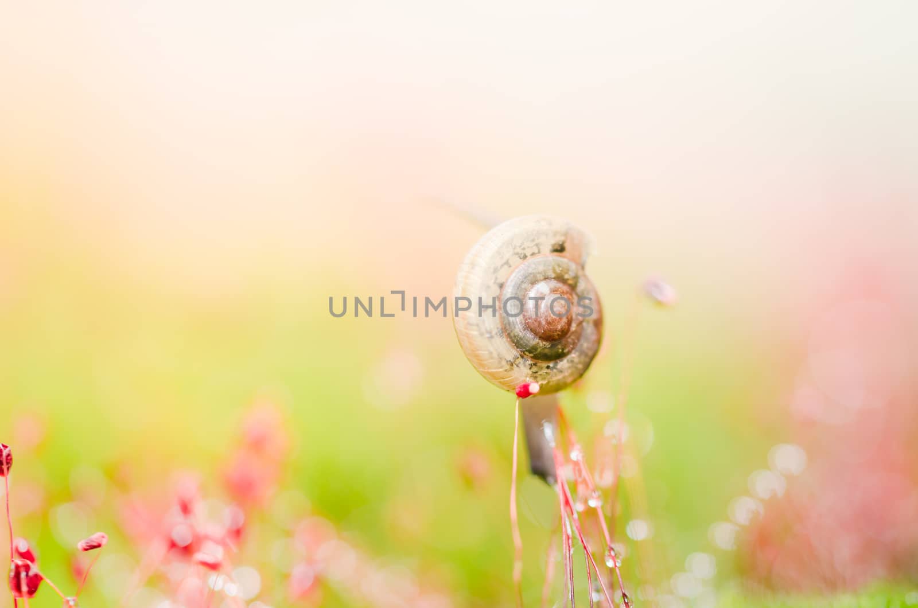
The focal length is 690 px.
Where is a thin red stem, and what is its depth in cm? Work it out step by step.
Location: (591, 490)
Edge pixels: (560, 407), (624, 594)
Span in pixels = sqrt((624 - 560)^2 + (594 - 407)^2) = 198 px
Actual span ≈ 1.4 cm
Distance = focal length * actual span / span in pixels = 690 * 1.4 / 198 = 4.9 cm
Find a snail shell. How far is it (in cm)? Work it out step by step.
Location: (521, 310)
Edge pixels: (527, 216), (540, 390)
Span in pixels = sqrt((540 - 527)^2 + (390 - 216)^2) = 174 px
Actual span ≈ 1.2 cm
Distance = focal length * actual span / span in pixels = 690 * 1.2 / 174 = 4.8 cm
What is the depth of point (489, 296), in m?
0.047
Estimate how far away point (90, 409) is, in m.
0.068
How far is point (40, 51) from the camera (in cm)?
6.7
